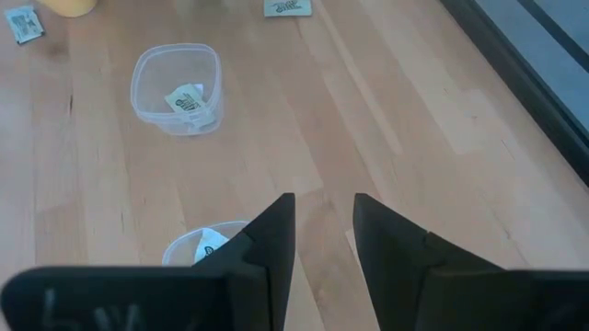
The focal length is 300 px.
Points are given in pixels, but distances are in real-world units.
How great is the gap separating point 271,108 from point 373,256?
0.267 metres

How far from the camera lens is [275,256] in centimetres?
6.6

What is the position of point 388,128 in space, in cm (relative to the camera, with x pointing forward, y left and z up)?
(31.8, -10.1, 4.0)

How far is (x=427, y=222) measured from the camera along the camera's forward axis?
0.278 meters

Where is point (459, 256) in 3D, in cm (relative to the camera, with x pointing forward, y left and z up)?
(6.3, -3.5, -1.9)

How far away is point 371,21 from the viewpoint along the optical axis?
378mm

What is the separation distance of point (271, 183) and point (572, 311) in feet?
0.883

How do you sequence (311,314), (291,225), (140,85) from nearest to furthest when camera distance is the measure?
1. (291,225)
2. (311,314)
3. (140,85)

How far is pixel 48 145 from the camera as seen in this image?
1.054 ft

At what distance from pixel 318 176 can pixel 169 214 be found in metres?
0.150

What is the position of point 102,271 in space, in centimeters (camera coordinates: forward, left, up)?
(3.5, 2.2, -1.2)

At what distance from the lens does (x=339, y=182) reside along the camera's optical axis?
0.296 metres

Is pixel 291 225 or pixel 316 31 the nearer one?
pixel 291 225

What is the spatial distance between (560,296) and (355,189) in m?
0.261

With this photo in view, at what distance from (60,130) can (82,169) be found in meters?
0.062

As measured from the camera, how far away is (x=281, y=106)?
0.333m

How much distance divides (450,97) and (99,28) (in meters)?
0.446

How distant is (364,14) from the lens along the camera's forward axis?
1.258 ft

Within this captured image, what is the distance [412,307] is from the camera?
64mm

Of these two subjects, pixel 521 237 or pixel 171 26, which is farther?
pixel 171 26

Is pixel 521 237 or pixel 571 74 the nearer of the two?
pixel 521 237

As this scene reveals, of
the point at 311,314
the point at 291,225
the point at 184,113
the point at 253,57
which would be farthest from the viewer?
the point at 253,57

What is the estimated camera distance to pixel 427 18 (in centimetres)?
37.7
